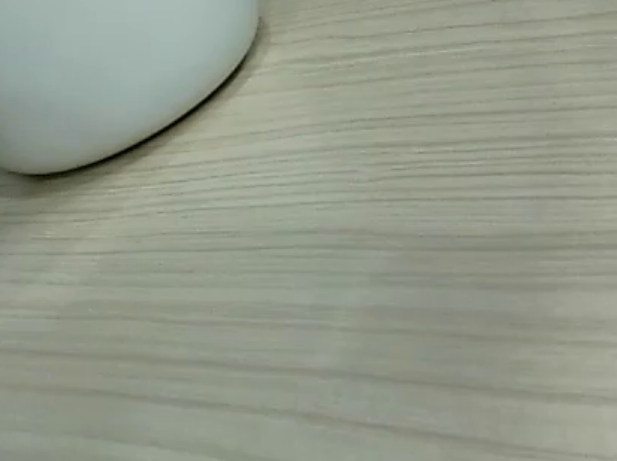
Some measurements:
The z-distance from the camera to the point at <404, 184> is 14.2 cm.
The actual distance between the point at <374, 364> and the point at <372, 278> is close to 1.7 cm.
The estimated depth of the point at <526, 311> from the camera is 11.1 cm.
